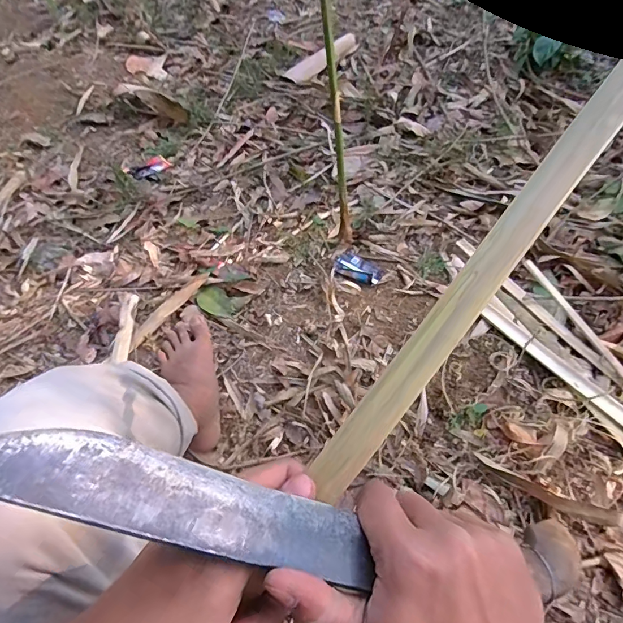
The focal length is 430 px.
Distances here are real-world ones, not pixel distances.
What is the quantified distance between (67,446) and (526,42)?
1.743 m

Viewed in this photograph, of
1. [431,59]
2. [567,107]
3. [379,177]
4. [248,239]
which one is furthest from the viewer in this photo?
[431,59]

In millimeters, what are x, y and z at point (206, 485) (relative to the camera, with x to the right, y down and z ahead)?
(-48, 79, 196)

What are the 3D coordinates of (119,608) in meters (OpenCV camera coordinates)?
(-0.082, 0.127, 0.184)

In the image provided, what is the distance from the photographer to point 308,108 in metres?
1.310

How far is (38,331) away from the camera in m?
0.844

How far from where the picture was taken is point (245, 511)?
0.198 meters

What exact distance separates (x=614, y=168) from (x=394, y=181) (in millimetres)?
532

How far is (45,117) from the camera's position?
1357 millimetres

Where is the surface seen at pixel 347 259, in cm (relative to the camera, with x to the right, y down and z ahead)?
(7.7, -10.9, 90.7)

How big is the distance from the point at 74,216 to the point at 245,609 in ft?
3.592

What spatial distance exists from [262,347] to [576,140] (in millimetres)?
621

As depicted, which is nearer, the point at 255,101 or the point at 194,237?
the point at 194,237

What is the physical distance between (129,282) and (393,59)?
1180mm

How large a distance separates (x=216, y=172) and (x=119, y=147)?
34.8 cm

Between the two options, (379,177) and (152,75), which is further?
(152,75)

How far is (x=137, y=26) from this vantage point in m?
1.712

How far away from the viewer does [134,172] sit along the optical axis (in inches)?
46.29

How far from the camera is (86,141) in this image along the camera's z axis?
129.9 cm

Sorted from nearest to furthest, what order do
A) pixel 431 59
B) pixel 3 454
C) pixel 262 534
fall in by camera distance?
pixel 3 454, pixel 262 534, pixel 431 59

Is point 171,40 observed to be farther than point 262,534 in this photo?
Yes

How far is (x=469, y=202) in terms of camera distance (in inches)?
40.77

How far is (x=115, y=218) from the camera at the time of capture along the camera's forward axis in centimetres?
106.3
